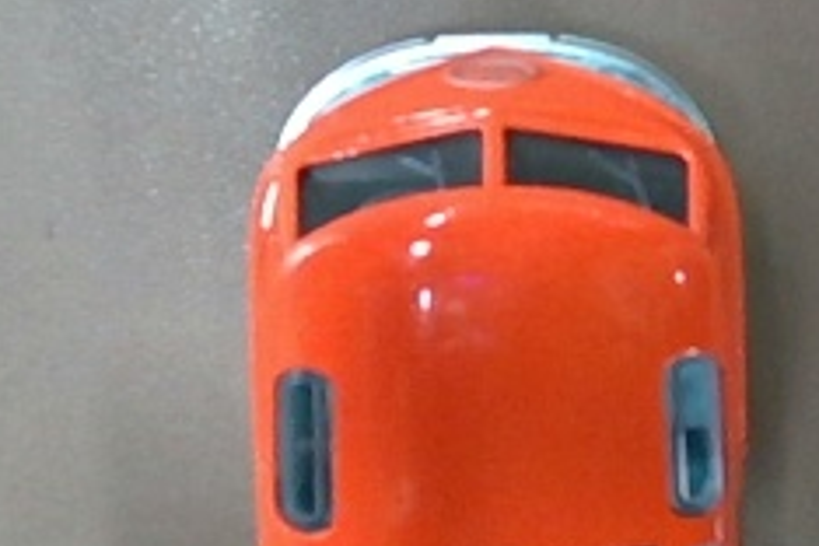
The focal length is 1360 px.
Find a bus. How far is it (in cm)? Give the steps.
Pixel: (495, 215)
Endpoints: (257, 509), (736, 509)
Size in pixels = 736 − 257 = 479 px
Real size ≈ 4.4 cm
Depth = focal length × real size / size in pixels = 1360 × 4.4 / 479 = 12.5 cm
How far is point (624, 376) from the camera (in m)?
0.121
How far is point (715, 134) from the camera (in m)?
0.165
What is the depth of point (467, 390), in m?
0.118
